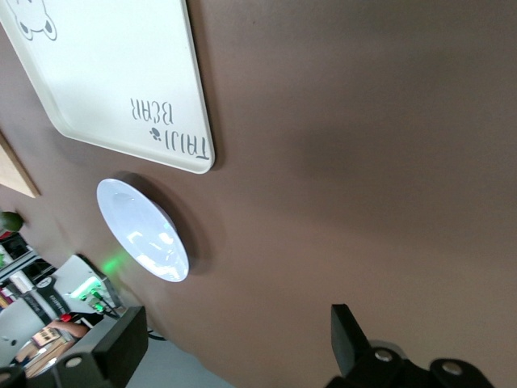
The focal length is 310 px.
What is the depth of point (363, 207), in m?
0.300
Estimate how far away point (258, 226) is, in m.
0.406
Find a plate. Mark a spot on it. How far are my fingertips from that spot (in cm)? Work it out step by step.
Where the fingertips would meet: pixel (239, 309), depth ≈ 16.4 cm
Plate: pixel (139, 224), depth ≈ 57.9 cm
Forward = object depth − fingertip depth = 57.9 − 16.4 = 41.5 cm
Right of the fingertips ≈ -21.4 cm
Down from the fingertips ≈ -0.6 cm
Total distance = √(forward² + right² + down²) = √(41.5² + (-21.4)² + (-0.6)²) = 46.7 cm
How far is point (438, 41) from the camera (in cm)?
20.0
